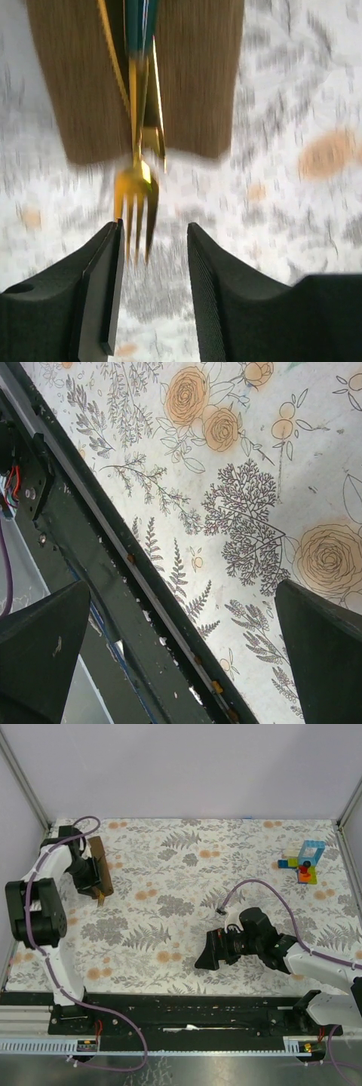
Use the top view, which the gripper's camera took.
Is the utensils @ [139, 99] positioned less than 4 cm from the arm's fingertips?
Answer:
nope
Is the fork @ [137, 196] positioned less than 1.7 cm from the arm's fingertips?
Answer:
nope
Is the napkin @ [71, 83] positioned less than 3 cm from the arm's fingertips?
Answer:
nope
